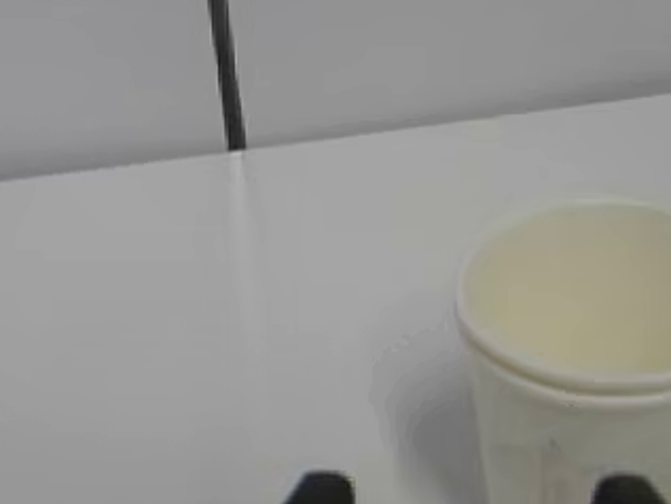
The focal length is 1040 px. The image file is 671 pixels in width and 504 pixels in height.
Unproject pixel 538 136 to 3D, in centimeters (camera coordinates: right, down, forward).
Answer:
(9.2, -5.2, 46.4)

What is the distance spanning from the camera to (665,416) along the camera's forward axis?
20.7 cm

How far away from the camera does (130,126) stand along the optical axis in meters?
0.461

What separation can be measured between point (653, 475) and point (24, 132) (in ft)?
1.057

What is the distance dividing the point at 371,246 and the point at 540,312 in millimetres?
141

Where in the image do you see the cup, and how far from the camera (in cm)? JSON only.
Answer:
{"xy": [612, 392], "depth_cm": 20.4}

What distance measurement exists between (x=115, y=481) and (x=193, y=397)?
3.9 centimetres

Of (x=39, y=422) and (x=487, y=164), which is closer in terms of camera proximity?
(x=39, y=422)

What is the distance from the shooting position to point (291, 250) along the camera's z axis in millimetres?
397

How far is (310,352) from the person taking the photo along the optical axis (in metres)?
0.344

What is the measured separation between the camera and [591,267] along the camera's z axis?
259mm

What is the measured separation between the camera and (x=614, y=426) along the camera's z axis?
20.9cm

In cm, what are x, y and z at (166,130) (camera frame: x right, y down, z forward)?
(-7.3, -5.3, 46.5)

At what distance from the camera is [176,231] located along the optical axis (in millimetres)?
413

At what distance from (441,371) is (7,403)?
13.2cm

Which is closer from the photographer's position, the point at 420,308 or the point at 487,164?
the point at 420,308

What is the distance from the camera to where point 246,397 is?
12.90 inches

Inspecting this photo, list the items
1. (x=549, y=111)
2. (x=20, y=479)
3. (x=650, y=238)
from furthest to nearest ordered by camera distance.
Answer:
(x=549, y=111) → (x=20, y=479) → (x=650, y=238)
